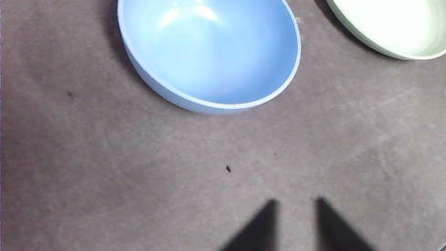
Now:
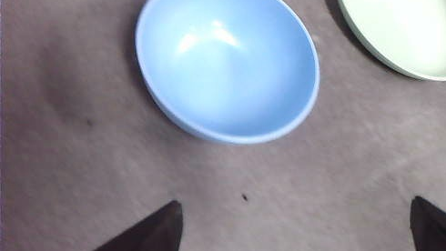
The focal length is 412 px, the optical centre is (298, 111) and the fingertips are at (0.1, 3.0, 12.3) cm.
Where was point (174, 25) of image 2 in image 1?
out of view
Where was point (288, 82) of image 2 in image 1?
[270, 56]
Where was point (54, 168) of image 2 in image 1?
[34, 138]
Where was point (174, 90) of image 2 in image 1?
[156, 62]
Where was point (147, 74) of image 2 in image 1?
[130, 44]
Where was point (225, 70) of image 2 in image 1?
[207, 45]
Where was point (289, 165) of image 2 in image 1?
[273, 138]
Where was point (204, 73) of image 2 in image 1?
[186, 47]
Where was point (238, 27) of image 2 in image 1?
[221, 4]
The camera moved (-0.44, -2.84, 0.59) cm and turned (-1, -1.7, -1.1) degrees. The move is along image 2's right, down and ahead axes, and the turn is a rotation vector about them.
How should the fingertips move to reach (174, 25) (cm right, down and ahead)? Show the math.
Match in image 1: out of view, so can't triangulate
Depth: about 32.2 cm
Right of the camera = (x - centre x) * depth / focal length = (174 - 298) * 32.2 / 412 = -9.7 cm
Down from the camera = (y - centre y) * depth / focal length = (25 - 111) * 32.2 / 412 = -6.7 cm
From the fingertips = (right, down, depth) - fingertips = (-9.7, -6.7, 32.2) - (0.1, 3.0, 12.3) = (-9.8, -9.7, 19.9) cm
Is that point where the fingertips would close? no
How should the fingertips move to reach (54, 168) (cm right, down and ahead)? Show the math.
Match in image 1: (34, 138)
Lens distortion: small
Corrected for the turn = (34, 138) rotated by (1, 1.7, 1.1) degrees = (51, 126)
Shift in y = 126 - 168 = -42 px
Pixels from centre = 126 - 111 = 15 px
Depth = (focal length * move down - pixels from centre * move ahead) / shift = (412 * (-2.84) - 15 * 0.59) / (-42) = (-1170.08 - 8.85) / (-42) = -1178.93 / (-42) = 28.1 cm
Right of the camera = (x - centre x) * depth / focal length = (54 - 298) * 28.1 / 412 = -16.6 cm
Down from the camera = (y - centre y) * depth / focal length = (168 - 111) * 28.1 / 412 = 3.9 cm
From the fingertips = (right, down, depth) - fingertips = (-16.6, 3.9, 28.1) - (0.1, 3.0, 12.3) = (-16.7, 0.9, 15.8) cm
Is that point where the fingertips would close? no
